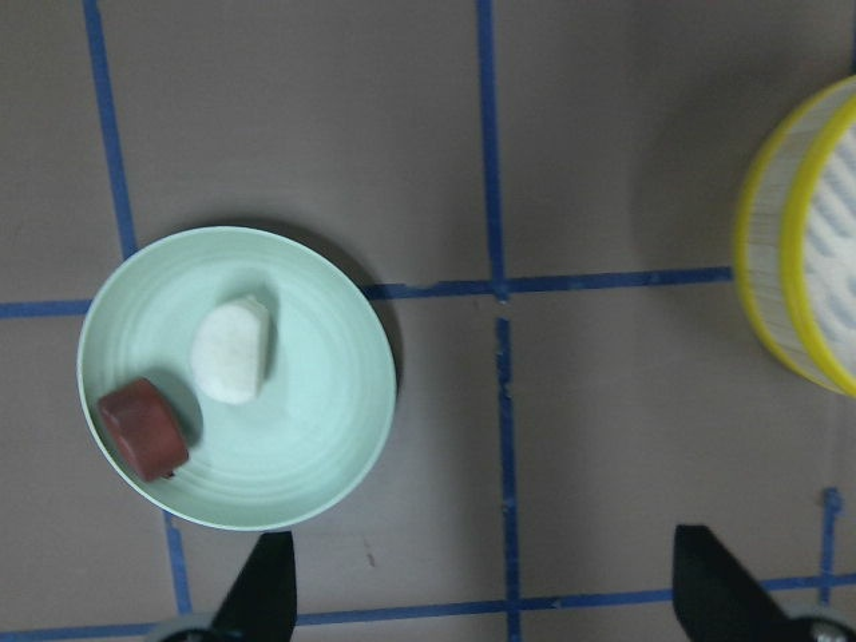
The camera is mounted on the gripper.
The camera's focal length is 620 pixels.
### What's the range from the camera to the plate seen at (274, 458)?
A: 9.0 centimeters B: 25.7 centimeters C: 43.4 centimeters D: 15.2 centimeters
C

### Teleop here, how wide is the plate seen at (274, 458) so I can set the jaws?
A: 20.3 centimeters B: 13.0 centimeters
A

